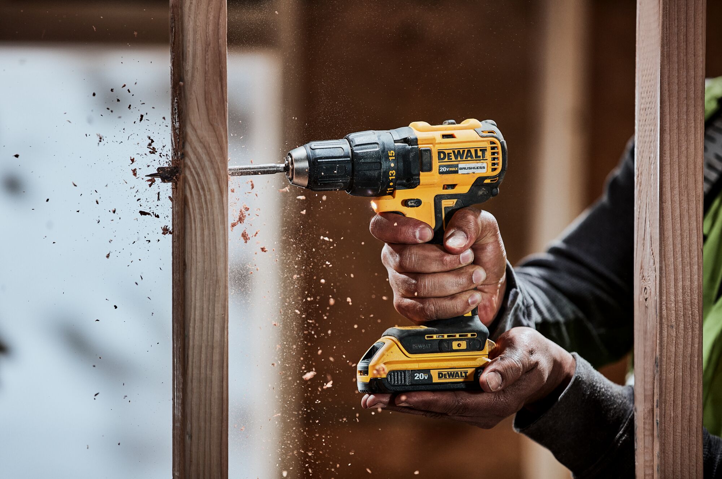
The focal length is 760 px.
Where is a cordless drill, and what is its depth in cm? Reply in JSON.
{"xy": [420, 195], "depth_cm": 65.9}
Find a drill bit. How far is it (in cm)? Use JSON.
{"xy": [231, 170], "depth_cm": 59.4}
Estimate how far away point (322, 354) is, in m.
0.645
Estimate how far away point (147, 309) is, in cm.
58.6
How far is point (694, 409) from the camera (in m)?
0.590
